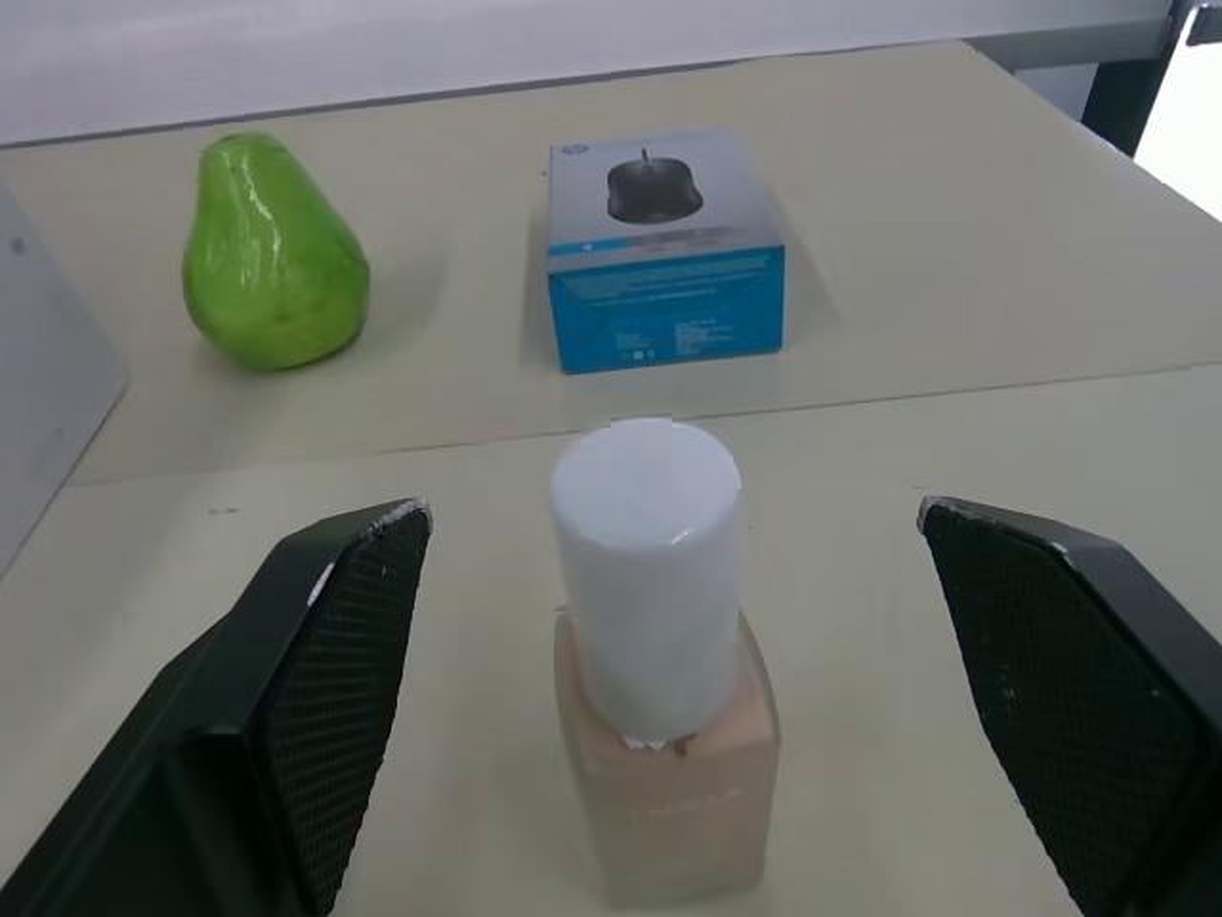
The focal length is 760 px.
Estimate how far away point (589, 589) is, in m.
0.093
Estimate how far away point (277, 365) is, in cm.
29.5
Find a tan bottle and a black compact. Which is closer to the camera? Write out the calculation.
Tan bottle: pixel (663, 692), depth ≈ 10.4 cm
Black compact: pixel (646, 190), depth ≈ 28.7 cm
Comparison: 10.4 < 28.7
Closer to the camera: tan bottle
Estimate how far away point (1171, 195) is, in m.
0.345
